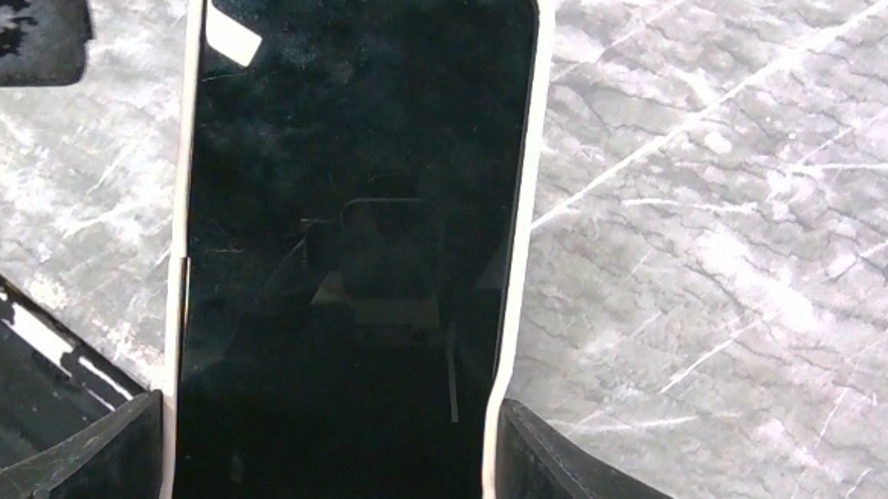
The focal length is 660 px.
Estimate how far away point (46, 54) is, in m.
0.075
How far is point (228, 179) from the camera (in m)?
0.137
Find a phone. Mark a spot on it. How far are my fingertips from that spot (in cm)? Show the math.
Where the fingertips would meet: at (329, 413), depth: about 14.9 cm
Phone: at (363, 95), depth: about 13.5 cm
Ahead = object depth - fingertip depth = 13.5 - 14.9 = -1.4 cm
Right of the fingertips: about 0.7 cm
Down from the fingertips: about -6.6 cm
Straight-line distance = sqrt(ahead^2 + right^2 + down^2) = sqrt((-1.4)^2 + 0.7^2 + (-6.6)^2) = 6.8 cm
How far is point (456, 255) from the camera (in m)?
0.137
